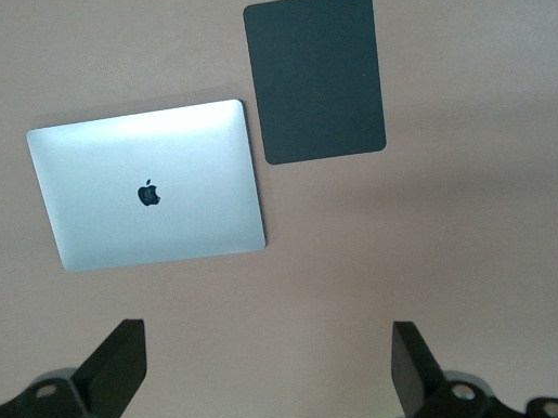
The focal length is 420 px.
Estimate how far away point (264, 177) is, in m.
0.58
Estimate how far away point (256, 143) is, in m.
0.57
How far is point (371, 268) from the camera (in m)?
0.61
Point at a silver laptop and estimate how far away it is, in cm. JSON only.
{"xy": [145, 187], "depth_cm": 58.5}
